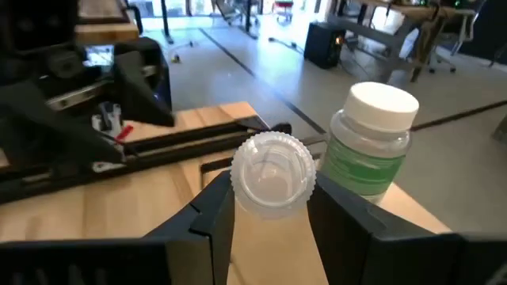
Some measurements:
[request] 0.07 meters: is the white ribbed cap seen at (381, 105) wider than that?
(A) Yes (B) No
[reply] B
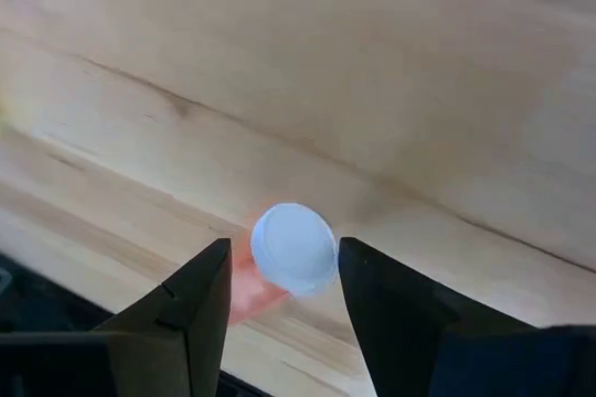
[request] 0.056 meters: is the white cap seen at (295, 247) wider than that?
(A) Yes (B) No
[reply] B
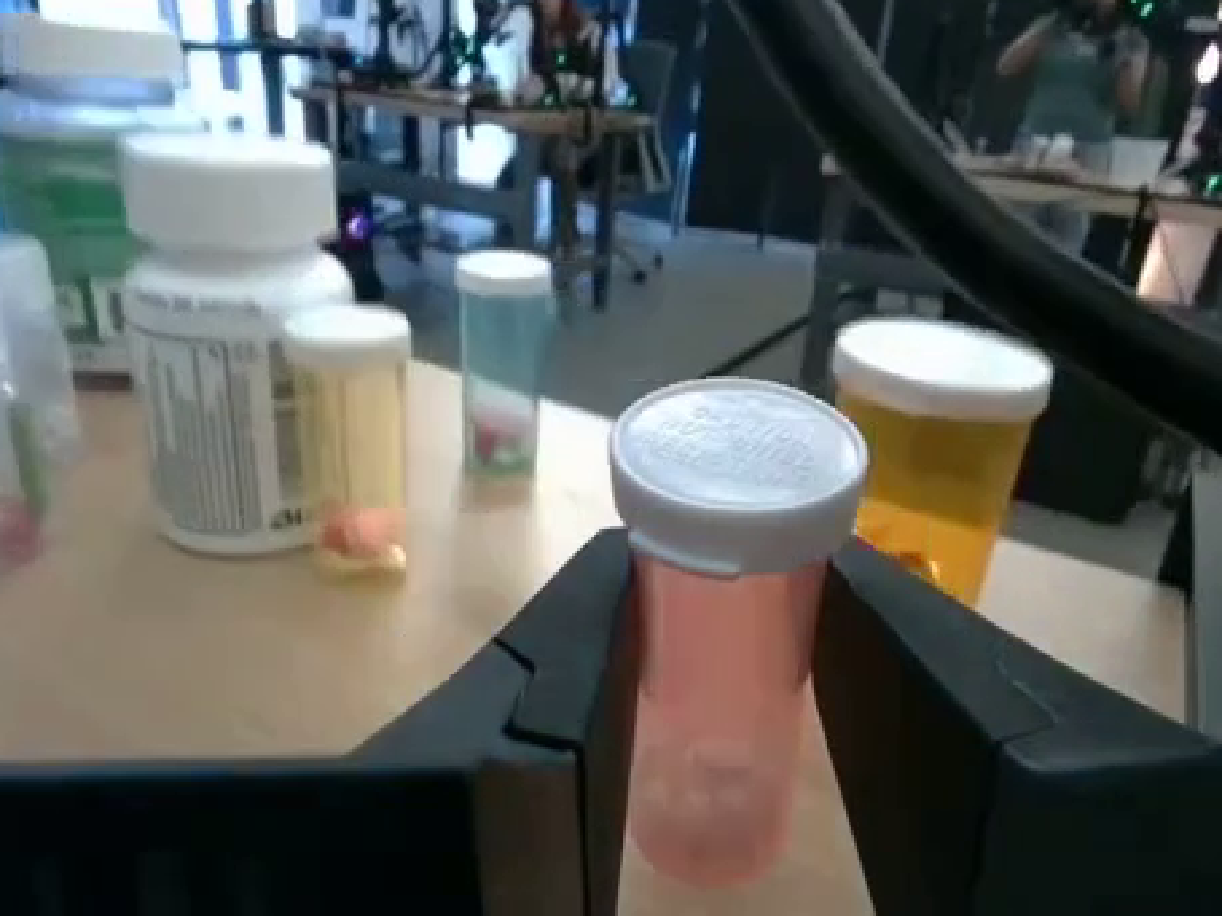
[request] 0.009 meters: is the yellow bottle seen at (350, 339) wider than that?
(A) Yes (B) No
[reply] A
